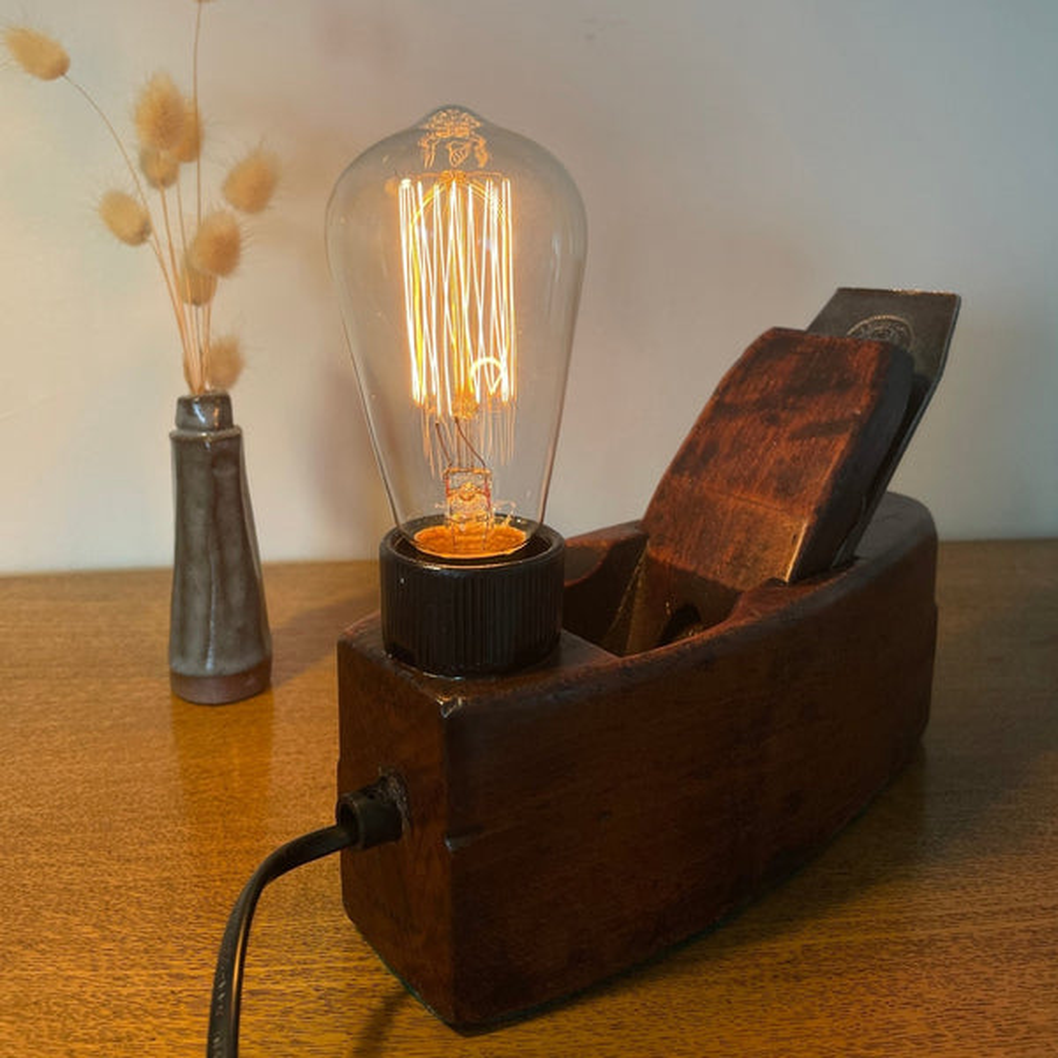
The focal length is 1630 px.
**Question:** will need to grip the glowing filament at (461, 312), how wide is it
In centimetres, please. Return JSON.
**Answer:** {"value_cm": 2.8}

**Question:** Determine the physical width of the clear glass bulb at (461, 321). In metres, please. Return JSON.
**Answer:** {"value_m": 0.060}

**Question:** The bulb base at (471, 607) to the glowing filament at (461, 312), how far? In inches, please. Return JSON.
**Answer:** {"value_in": 3.4}

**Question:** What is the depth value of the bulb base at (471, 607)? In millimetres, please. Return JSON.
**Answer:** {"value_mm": 389}

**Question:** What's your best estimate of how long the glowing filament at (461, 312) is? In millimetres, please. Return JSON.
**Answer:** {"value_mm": 78}

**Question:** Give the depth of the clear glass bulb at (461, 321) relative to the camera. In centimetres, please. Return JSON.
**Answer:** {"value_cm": 43.2}

